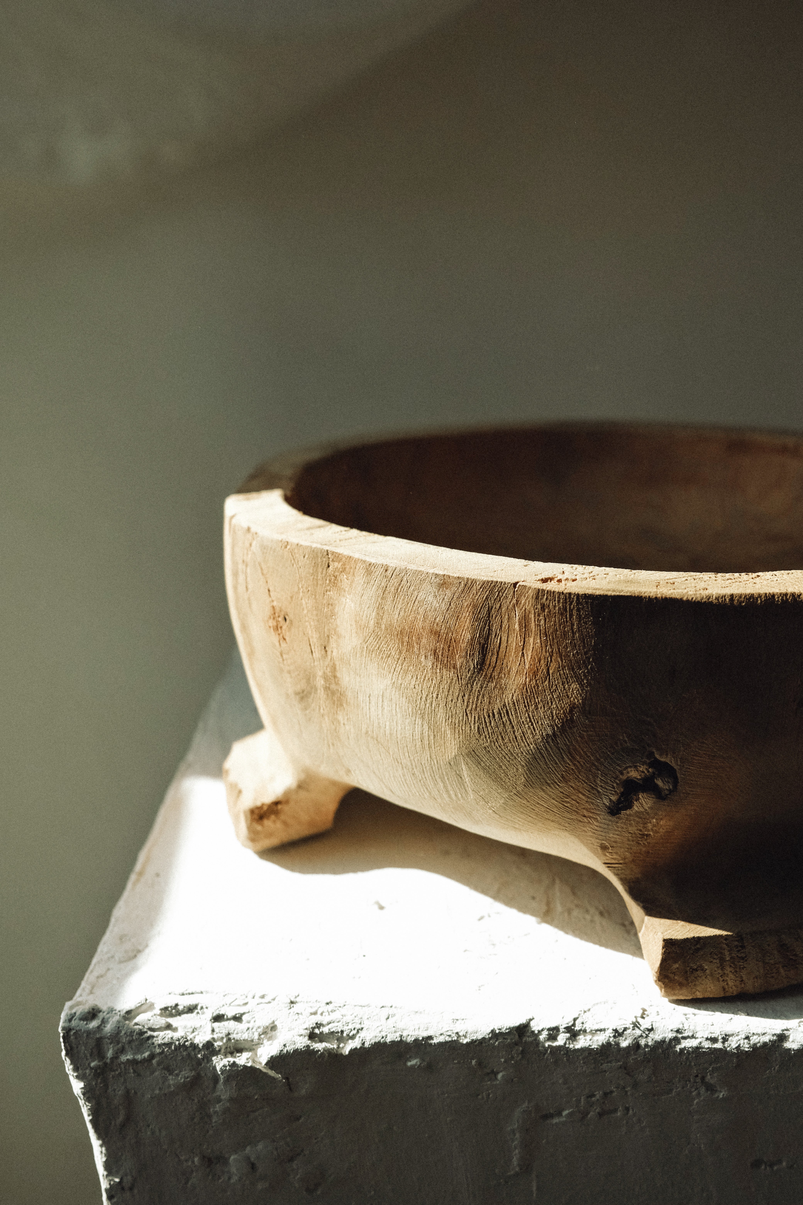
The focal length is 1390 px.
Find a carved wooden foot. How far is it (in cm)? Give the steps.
Location: (276, 794)
Edges: (226, 758), (325, 830)
Size in pixels = √((325 - 226)² + (830 - 758)²) = 122 px
Real size ≈ 4.3 cm
Depth = focal length × real size / size in pixels = 1390 × 4.3 / 122 = 49.0 cm
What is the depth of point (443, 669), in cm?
40.6
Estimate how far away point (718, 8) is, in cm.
63.4
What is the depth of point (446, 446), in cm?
59.4
